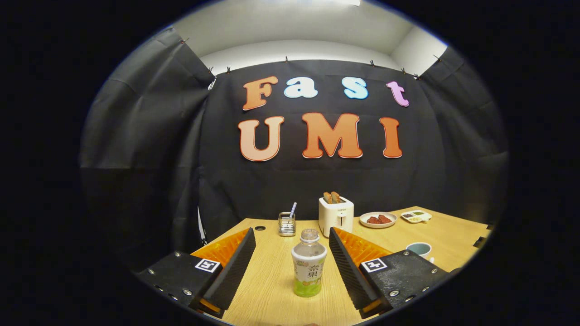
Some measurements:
Question: ok so the point at [240, 147] and the point at [258, 261], which one is further away from the camera in this shot
Tell me briefly.
Answer: I'd go with the point at [240, 147].

Question: Give the depth of the point at [268, 119] relative to the camera. Measure in meters. Tell me briefly.
Answer: The point at [268, 119] sits about 0.840 meters away.

Question: Depth estimate for the point at [202, 228], please. Measure in meters. Tell me briefly.
Answer: I'd estimate 0.794 meters.

